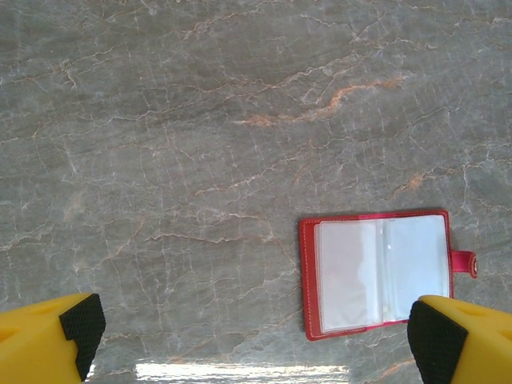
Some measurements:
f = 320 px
### How far into the scene is the card holder at pixel (376, 273), counting from the camera?
approx. 284 mm

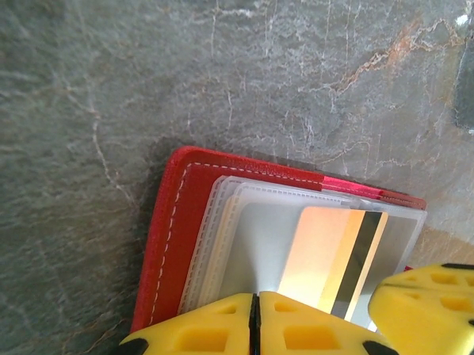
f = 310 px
### How far into the scene is the holder at pixel (162, 254), counting from the camera?
approx. 70 mm

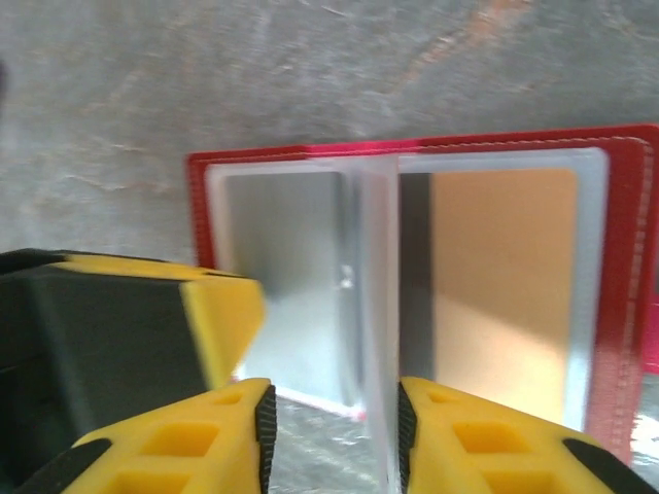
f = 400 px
### How far into the scene is the tan credit card at pixel (503, 283), counting from the camera?
approx. 114 mm

